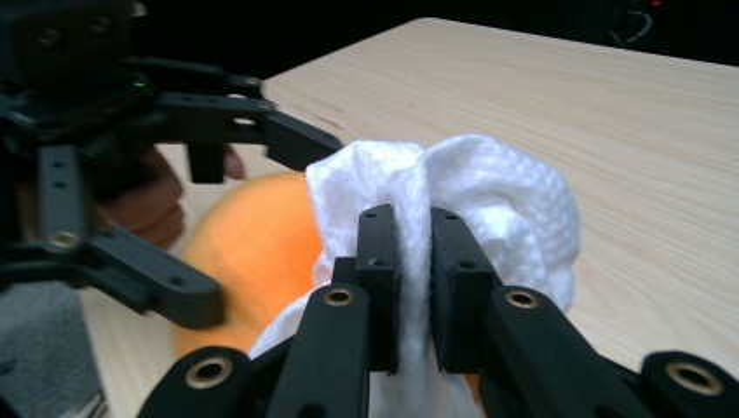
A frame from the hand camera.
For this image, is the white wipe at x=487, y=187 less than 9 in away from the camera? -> Yes
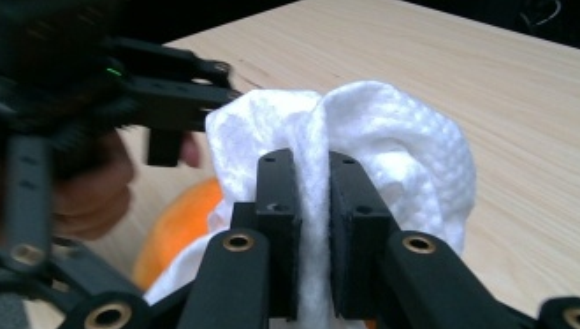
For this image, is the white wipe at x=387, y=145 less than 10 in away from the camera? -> Yes
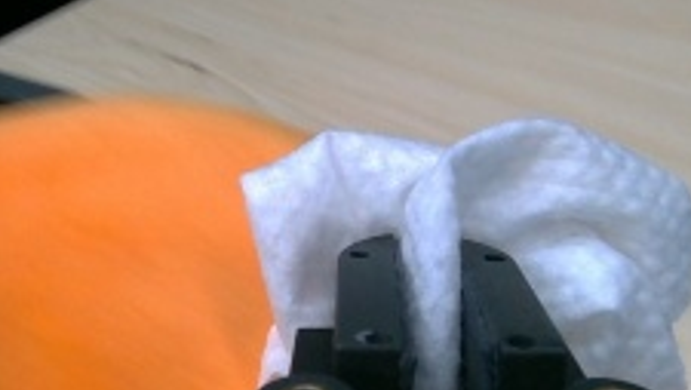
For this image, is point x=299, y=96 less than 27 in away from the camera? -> Yes
